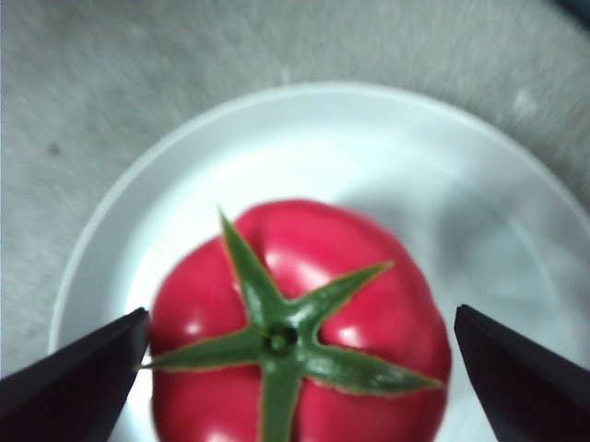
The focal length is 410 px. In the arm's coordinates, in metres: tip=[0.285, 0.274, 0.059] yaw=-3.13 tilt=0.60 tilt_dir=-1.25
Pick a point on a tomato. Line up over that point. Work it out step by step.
Tomato: pixel (295, 322)
Going straight down, the gripper lands at: (305, 319)
Gap right in the image ≈ 0.005 m, after correcting for the viewing angle (in raw pixels, the point is left of the landing spot)
Gap up in the image ≈ 0.000 m
Image right, in the arm's axes = (cos(yaw), sin(yaw)) = (cos(-3.13), sin(-3.13)) = (-1.000, -0.012)
Image up, in the arm's axes = (-sin(yaw), cos(yaw)) = (0.012, -1.000)
Move = gap right * image right + gap up * image up = 0.005 * (-1.000, -0.012) + 0.000 * (0.012, -1.000) = (-0.005, 0.000) m
New position = tip + move = (0.285, 0.274) + (-0.005, 0.000) = (0.280, 0.274) m
Distance to move = sqrt((-0.005)^2 + 0.000^2) = 0.005 m
Lined up already (within 0.02 m)? 0.005 < 0.02, so yes
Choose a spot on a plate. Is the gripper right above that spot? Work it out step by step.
Plate: pixel (369, 138)
Going straight down, the gripper lands at: (305, 319)
Gap right in the image ≈ 0.019 m
Gap up in the image ≈ 0.063 m
Image right, in the arm's axes = (cos(yaw), sin(yaw)) = (cos(-3.13), sin(-3.13)) = (-1.000, -0.012)
Image up, in the arm's axes = (-sin(yaw), cos(yaw)) = (0.012, -1.000)
Move = gap right * image right + gap up * image up = 0.019 * (-1.000, -0.012) + 0.063 * (0.012, -1.000) = (-0.018, -0.063) m
New position = tip + move = (0.285, 0.274) + (-0.018, -0.063) = (0.267, 0.211) m
Distance to move = sqrt((-0.018)^2 + (-0.063)^2) = 0.066 m
Lined up (within 0.02 m)? 0.066 >= 0.02, so no
